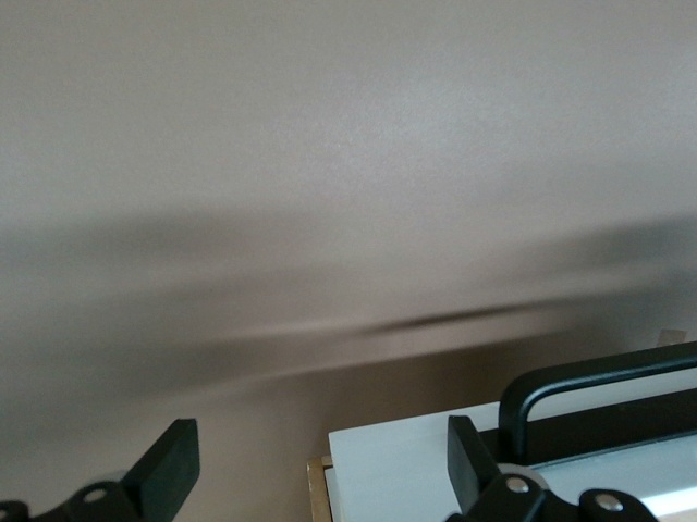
What's the depth to the handle at pixel <588, 381>?
Approx. 20.0 centimeters

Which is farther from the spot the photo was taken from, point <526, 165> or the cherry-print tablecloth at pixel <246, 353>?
Not visible

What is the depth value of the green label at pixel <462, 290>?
Not in this picture

